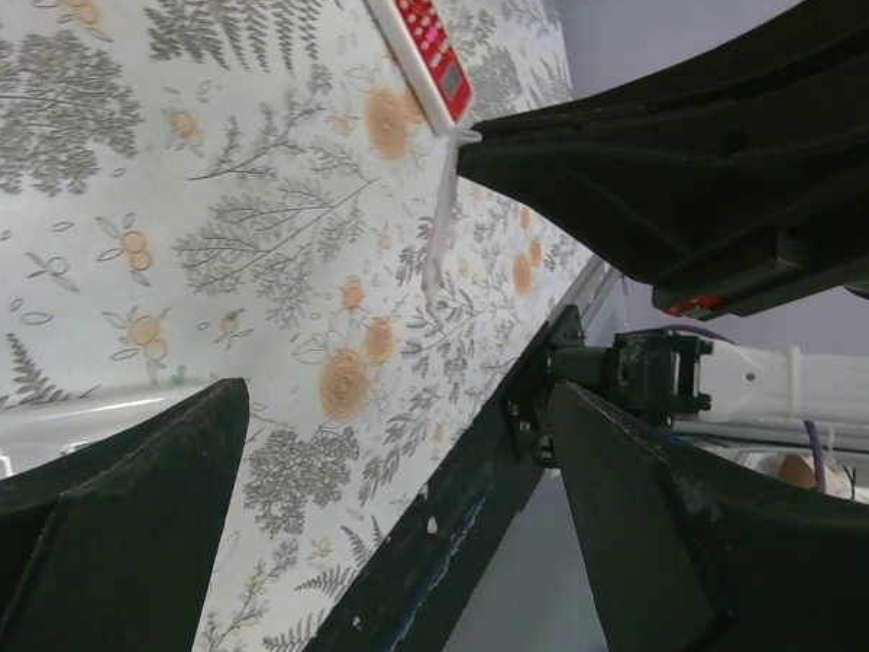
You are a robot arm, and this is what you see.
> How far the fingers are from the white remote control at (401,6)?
Distance is 0.302 m.
